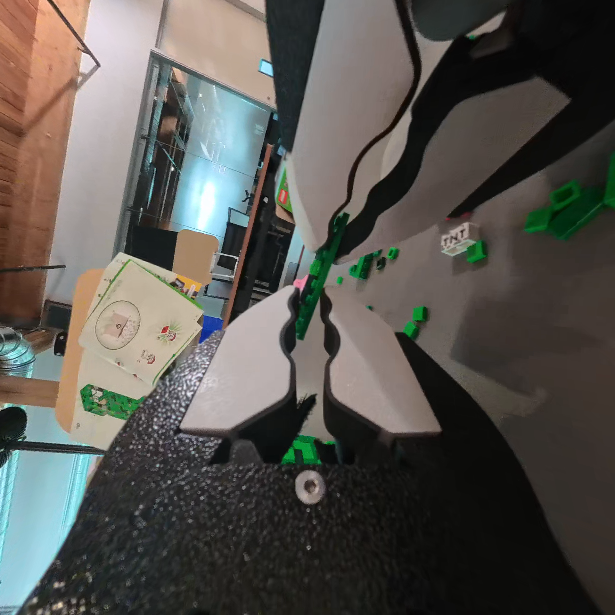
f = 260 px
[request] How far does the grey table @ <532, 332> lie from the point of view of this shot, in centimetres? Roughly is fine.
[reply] 10
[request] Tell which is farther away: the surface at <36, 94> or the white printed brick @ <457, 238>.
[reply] surface at <36, 94>
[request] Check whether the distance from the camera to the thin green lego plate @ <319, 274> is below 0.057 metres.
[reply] no
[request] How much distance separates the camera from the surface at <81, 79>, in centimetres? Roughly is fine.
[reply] 297
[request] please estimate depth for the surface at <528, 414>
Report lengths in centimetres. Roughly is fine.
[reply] 9
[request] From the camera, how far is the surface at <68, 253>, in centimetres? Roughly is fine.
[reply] 324
